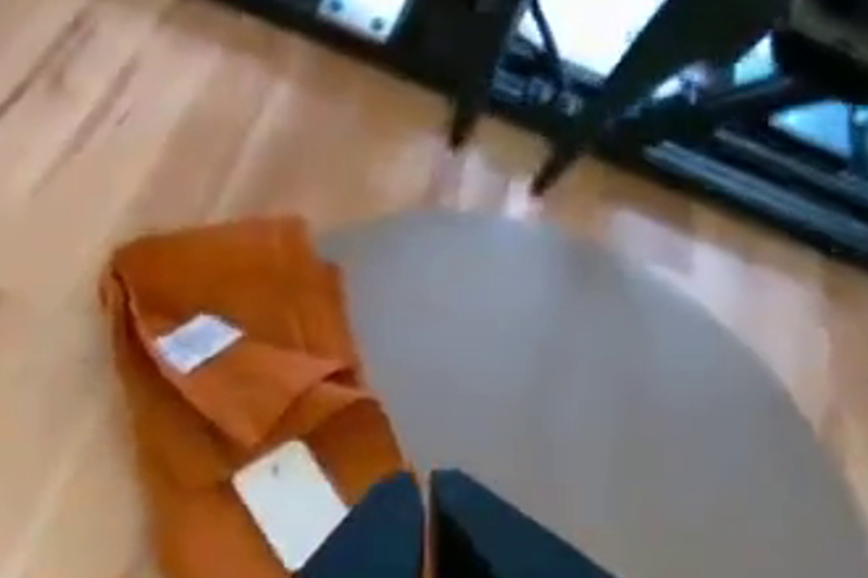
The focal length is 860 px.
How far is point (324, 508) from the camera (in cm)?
36.6
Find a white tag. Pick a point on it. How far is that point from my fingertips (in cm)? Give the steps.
Where the fingertips would meet: pixel (412, 526), depth ≈ 11.0 cm
White tag: pixel (288, 495), depth ≈ 36.5 cm
Ahead = object depth − fingertip depth = 36.5 − 11.0 = 25.5 cm
Right of the fingertips ≈ -3.0 cm
Down from the fingertips ≈ 3.1 cm
Straight-line distance = √(ahead² + right² + down²) = √(25.5² + (-3.0)² + 3.1²) = 25.9 cm
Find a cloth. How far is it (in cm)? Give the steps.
Position in the image: (277, 392)
Edge pixels: (137, 456), (375, 397)
Apparent span = √((375 − 137)² + (456 − 397)²) = 245 px
Actual span ≈ 10.8 cm
Depth = focal length × actual span ÷ apparent span = 860 × 10.8 ÷ 245 = 37.9 cm
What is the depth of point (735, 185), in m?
0.602
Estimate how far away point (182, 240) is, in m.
0.409
